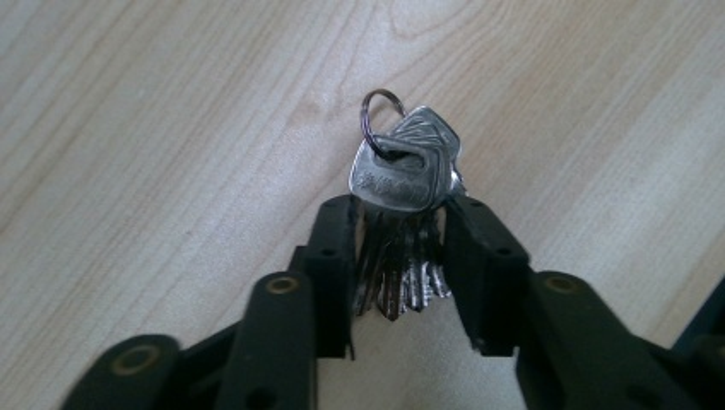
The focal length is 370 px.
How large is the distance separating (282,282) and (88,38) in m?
0.10

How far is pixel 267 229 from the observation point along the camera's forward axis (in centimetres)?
11.1

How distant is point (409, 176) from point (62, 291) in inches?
4.22

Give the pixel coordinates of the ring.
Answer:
(377,117)

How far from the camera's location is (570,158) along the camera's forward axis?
114mm

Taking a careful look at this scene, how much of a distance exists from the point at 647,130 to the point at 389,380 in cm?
11.1

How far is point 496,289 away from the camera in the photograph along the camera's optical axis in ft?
0.24

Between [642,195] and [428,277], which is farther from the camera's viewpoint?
[642,195]

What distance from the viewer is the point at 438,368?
0.11 m

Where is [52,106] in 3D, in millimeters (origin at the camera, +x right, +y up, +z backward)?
(-91, 29, -108)

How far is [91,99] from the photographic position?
10.9cm

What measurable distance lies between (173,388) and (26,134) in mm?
100

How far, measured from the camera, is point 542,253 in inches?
4.48

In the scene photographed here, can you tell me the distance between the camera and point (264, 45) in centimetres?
11.0

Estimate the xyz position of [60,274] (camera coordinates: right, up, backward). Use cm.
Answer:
(-9.0, -2.0, -10.9)

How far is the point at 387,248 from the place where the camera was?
9.3 cm
